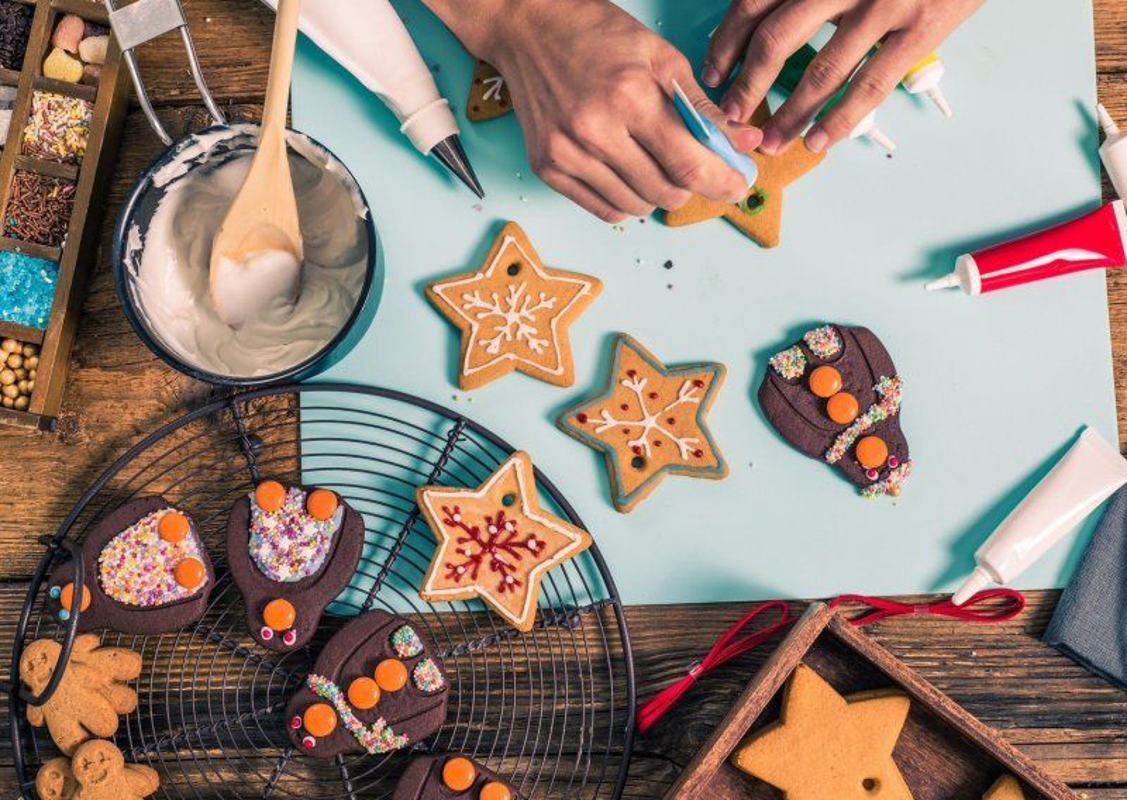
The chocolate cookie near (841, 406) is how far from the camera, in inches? 30.2 inches
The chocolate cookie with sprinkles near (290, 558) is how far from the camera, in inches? 29.2 inches
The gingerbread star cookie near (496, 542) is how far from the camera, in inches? 29.7 inches
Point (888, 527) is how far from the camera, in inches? 30.7 inches
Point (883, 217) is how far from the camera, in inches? 31.0 inches
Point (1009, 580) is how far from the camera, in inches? 30.4 inches
